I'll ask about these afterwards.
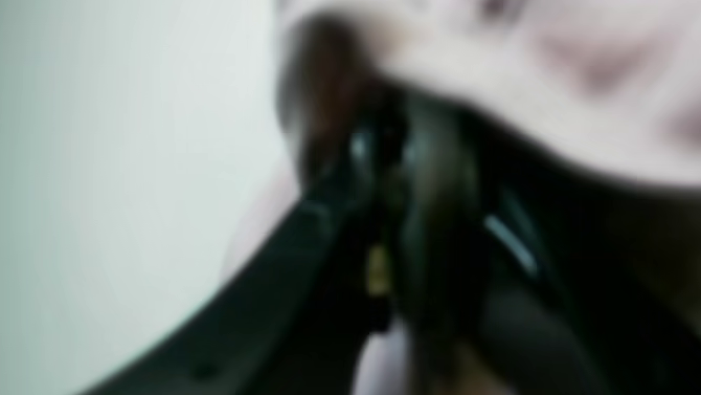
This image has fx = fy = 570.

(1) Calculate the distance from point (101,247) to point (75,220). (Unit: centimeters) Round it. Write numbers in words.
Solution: Three centimetres.
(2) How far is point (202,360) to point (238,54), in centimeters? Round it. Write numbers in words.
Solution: Nineteen centimetres.
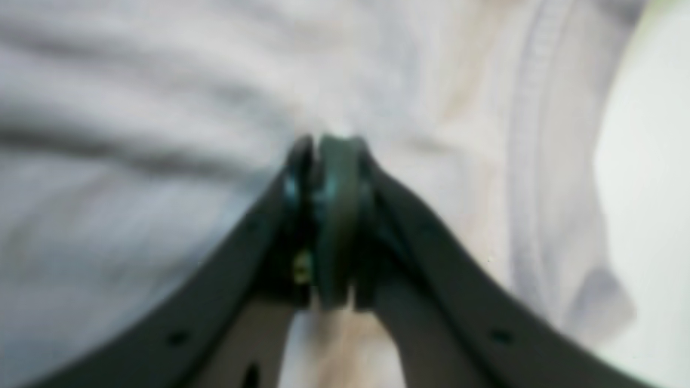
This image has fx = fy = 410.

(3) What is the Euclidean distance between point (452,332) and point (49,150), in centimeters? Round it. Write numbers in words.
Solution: Twelve centimetres.
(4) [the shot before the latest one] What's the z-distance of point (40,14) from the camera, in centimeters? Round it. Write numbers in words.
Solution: Thirty-seven centimetres.
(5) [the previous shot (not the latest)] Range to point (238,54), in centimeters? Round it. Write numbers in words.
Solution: Twenty-three centimetres.
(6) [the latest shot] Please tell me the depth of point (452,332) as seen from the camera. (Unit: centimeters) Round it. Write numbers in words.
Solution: Six centimetres.
